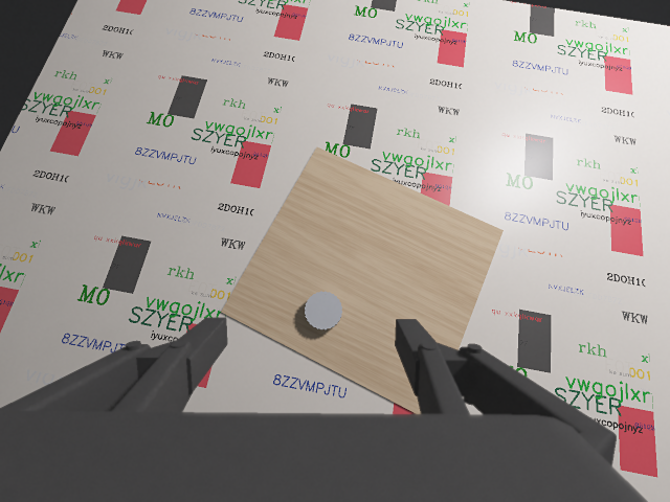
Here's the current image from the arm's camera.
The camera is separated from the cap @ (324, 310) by 414 millimetres.
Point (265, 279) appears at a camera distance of 438 millimetres.
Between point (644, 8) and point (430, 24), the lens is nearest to point (430, 24).
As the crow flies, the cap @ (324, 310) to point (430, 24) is 500 millimetres.
